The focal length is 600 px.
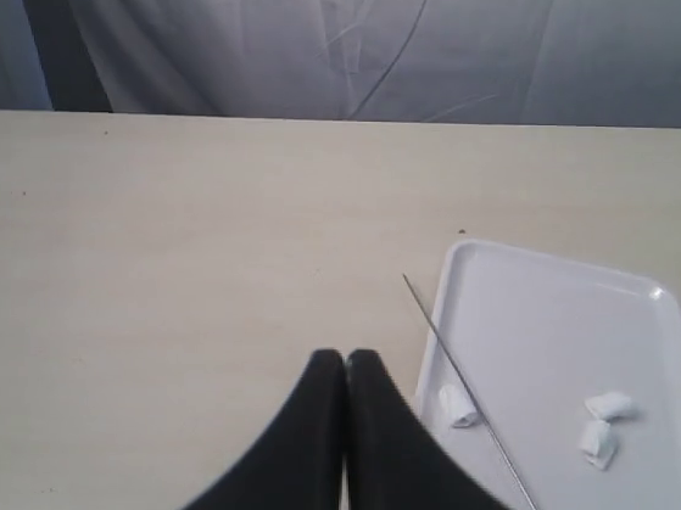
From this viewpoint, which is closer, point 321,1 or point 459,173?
point 459,173

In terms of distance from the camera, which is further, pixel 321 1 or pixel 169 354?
pixel 321 1

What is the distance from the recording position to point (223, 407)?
410mm

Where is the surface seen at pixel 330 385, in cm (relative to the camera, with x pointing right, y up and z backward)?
(-0.2, -2.1, -9.9)

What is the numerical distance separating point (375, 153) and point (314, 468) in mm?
604

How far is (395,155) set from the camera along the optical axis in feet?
2.179

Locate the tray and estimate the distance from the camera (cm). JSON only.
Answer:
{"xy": [537, 334], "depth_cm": 48.1}

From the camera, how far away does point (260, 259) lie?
520 mm

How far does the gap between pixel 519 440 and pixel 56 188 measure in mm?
459

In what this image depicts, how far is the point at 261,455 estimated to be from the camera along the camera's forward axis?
0.259 feet

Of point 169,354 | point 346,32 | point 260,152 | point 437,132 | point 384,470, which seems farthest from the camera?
point 346,32

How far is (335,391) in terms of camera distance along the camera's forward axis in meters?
0.097

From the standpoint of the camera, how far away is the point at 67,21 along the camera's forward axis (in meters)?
0.887

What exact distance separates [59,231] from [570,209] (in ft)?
1.603

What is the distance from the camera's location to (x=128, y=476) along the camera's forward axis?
14.56 inches

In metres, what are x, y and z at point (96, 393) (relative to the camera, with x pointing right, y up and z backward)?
(-0.164, -0.093, -0.410)

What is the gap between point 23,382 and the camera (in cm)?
41.1

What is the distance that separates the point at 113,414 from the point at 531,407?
0.932 feet
